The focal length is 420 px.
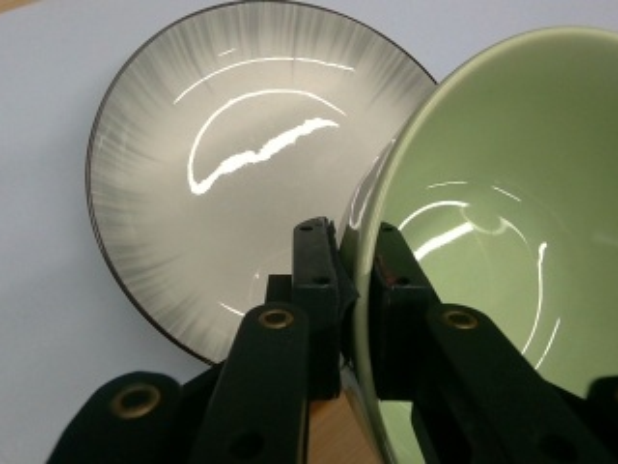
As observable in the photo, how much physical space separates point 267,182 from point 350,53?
8.5 cm

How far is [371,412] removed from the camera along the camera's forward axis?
7.2 centimetres

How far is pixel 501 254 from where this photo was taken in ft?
0.458

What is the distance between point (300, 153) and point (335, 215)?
0.037 meters

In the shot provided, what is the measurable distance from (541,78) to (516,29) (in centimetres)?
25.7

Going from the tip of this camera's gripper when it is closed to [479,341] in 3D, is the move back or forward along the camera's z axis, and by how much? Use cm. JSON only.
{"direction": "back", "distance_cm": 5.0}

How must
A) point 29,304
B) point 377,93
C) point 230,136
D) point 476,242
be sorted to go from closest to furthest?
point 476,242 → point 29,304 → point 230,136 → point 377,93

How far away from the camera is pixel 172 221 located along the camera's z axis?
18.8 centimetres

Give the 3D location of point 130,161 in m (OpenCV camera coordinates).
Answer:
(-0.078, -0.031, 0.181)

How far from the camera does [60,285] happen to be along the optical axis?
179mm

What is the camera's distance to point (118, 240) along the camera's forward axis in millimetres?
165

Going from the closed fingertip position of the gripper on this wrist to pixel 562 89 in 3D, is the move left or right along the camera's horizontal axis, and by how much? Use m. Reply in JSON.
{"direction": "right", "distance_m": 0.053}

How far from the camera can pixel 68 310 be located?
0.583ft

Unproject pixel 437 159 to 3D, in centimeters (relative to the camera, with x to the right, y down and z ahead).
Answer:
(3.9, -2.2, 12.6)

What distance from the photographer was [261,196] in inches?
8.06

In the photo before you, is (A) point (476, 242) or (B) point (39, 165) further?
(B) point (39, 165)

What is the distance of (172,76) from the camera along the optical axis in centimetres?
19.5

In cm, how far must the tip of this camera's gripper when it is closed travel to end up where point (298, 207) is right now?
9.8

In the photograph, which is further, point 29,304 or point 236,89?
point 236,89

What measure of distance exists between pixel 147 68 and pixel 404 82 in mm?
130

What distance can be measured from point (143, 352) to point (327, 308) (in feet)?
0.456

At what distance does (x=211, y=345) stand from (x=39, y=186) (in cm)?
10.9

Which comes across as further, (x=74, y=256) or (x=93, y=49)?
(x=93, y=49)

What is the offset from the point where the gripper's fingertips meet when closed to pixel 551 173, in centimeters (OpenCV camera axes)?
(6.6, -2.4, 1.4)

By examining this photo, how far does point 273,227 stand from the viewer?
202mm

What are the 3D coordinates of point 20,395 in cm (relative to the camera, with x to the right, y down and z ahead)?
(-11.7, 6.6, 16.5)

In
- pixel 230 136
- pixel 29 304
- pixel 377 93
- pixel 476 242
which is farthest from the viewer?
pixel 377 93
